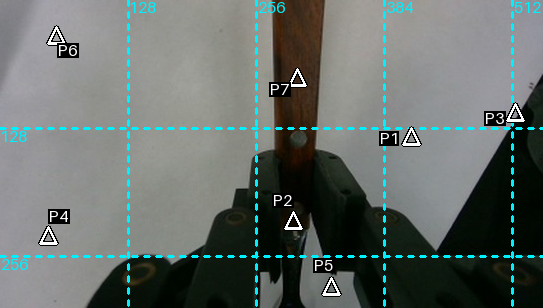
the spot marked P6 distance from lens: 121 mm.
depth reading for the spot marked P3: 135 mm.
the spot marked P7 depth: 77 mm.
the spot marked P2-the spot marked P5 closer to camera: The spot marked P2.
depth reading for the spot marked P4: 128 mm.
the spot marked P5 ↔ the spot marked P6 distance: 172 mm.
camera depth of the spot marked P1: 133 mm.
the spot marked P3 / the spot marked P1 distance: 53 mm.
